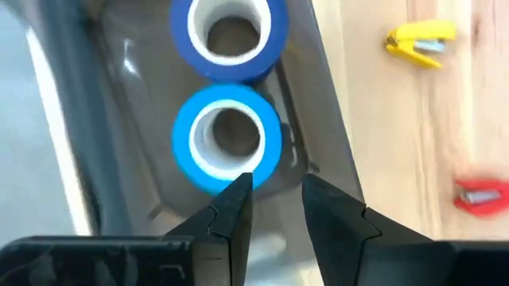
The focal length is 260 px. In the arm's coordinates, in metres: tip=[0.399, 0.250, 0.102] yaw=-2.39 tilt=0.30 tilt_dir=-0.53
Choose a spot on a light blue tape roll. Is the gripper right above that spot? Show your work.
Light blue tape roll: pixel (227, 139)
Where the gripper would land: (280, 163)
Error right in the picture ≈ -0.040 m
Error up in the picture ≈ 0.019 m
Picture right, in the arm's axes = (cos(yaw), sin(yaw)) = (cos(-2.39), sin(-2.39)) = (-0.731, -0.683)
Picture up, in the arm's axes = (-sin(yaw), cos(yaw)) = (0.683, -0.731)
Move = error right × picture right + error up × picture up = -0.040 × (-0.731, -0.683) + 0.019 × (0.683, -0.731) = (0.042, 0.013) m
Goal = tip + move = (0.399, 0.250) + (0.042, 0.013) = (0.441, 0.263) m
Length of the move = √(0.042² + 0.013²) = 0.044 m
Lined up (within 0.02 m)? 0.044 ≥ 0.02, so no
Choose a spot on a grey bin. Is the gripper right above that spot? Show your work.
Grey bin: pixel (120, 119)
Where the gripper would land: (280, 163)
Error right in the picture ≈ -0.118 m
Error up in the picture ≈ 0.035 m
Picture right, in the arm's axes = (cos(yaw), sin(yaw)) = (cos(-2.39), sin(-2.39)) = (-0.731, -0.683)
Picture up, in the arm's axes = (-sin(yaw), cos(yaw)) = (0.683, -0.731)
Move = error right × picture right + error up × picture up = -0.118 × (-0.731, -0.683) + 0.035 × (0.683, -0.731) = (0.110, 0.055) m
Goal = tip + move = (0.399, 0.250) + (0.110, 0.055) = (0.509, 0.305) m
Length of the move = √(0.110² + 0.055²) = 0.123 m
Lined up (within 0.02 m)? 0.123 ≥ 0.02, so no
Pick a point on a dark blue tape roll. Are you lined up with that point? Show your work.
Dark blue tape roll: pixel (230, 28)
Where the gripper would land: (280, 163)
Error right in the picture ≈ -0.035 m
Error up in the picture ≈ 0.099 m
Picture right, in the arm's axes = (cos(yaw), sin(yaw)) = (cos(-2.39), sin(-2.39)) = (-0.731, -0.683)
Picture up, in the arm's axes = (-sin(yaw), cos(yaw)) = (0.683, -0.731)
Move = error right × picture right + error up × picture up = -0.035 × (-0.731, -0.683) + 0.099 × (0.683, -0.731) = (0.093, -0.048) m
Goal = tip + move = (0.399, 0.250) + (0.093, -0.048) = (0.492, 0.202) m
Length of the move = √(0.093² + (-0.048)²) = 0.105 m
Lined up (within 0.02 m)? 0.105 ≥ 0.02, so no
